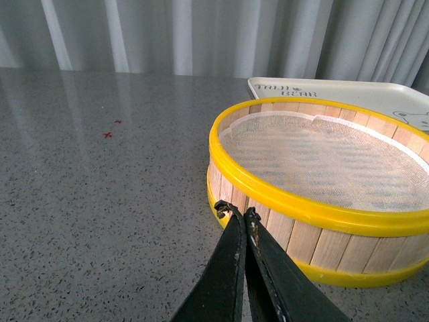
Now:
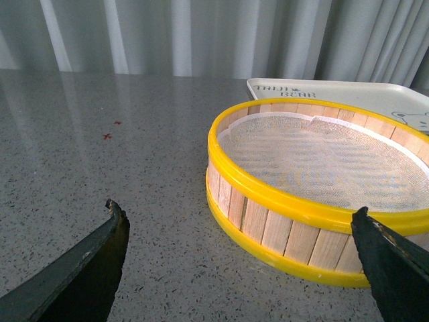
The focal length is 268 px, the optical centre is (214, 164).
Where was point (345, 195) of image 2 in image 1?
[347, 195]
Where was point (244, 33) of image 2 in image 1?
[245, 32]
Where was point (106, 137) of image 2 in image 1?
[107, 136]
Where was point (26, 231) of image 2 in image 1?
[26, 229]
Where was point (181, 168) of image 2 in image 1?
[182, 167]
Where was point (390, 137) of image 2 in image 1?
[392, 137]
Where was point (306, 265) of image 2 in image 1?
[308, 265]
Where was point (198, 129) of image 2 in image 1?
[199, 128]
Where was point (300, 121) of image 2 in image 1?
[302, 120]
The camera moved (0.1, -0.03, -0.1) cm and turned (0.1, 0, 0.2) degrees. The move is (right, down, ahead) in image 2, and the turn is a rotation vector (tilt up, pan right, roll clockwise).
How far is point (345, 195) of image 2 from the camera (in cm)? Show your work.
Match in image 1: (347, 195)
Lens distortion: small
With the camera's turn undone = (347, 195) rotated by (-0.1, 0, -0.2) degrees = (347, 195)
Shift in x = 347 - 345 = 2 px, too small to triangulate
Depth by eye ~ 24.4 cm
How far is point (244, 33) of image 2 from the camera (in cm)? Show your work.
Match in image 1: (245, 32)
Lens distortion: small
With the camera's turn undone = (245, 32) rotated by (-0.1, 0, -0.2) degrees = (245, 32)
Shift in x = 245 - 244 = 1 px, too small to triangulate
Depth by eye ~ 62.7 cm
